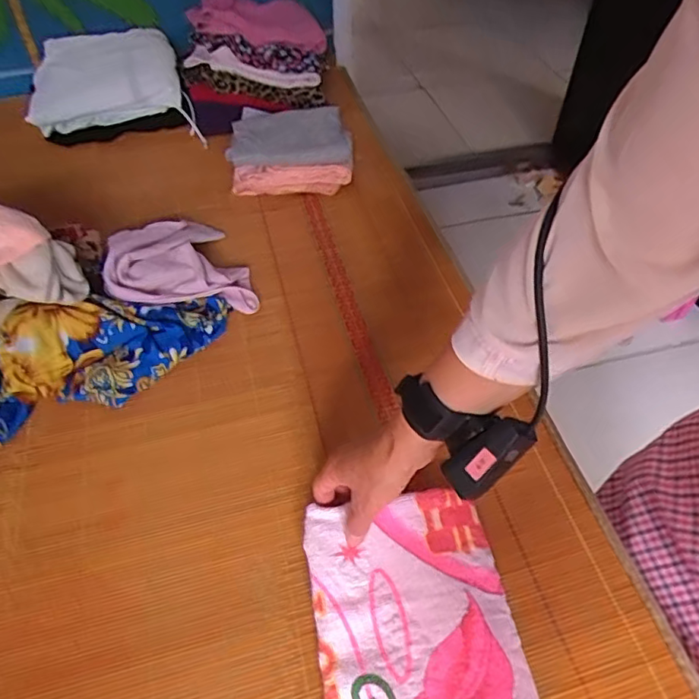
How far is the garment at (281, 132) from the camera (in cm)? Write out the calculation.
Opposite edges: (225, 151), (351, 142)
Actual size: about 20.5 cm
Size in pixels = sqrt((351 - 225)^2 + (151 - 142)^2) = 126 px
Focal length: about 550 px
Depth = focal length * actual size / size in pixels = 550 * 20.5 / 126 = 89.5 cm
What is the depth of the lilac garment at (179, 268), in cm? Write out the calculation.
Opposite edges: (101, 274), (254, 290)
Actual size: about 20.1 cm
Size in pixels = sqrt((254 - 101)^2 + (290 - 274)^2) = 154 px
Depth = focal length * actual size / size in pixels = 550 * 20.1 / 154 = 71.8 cm
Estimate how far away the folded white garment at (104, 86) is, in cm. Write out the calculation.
Opposite edges: (27, 108), (195, 113)
Actual size: about 29.4 cm
Size in pixels = sqrt((195 - 27)^2 + (113 - 108)^2) = 168 px
Depth = focal length * actual size / size in pixels = 550 * 29.4 / 168 = 96.2 cm
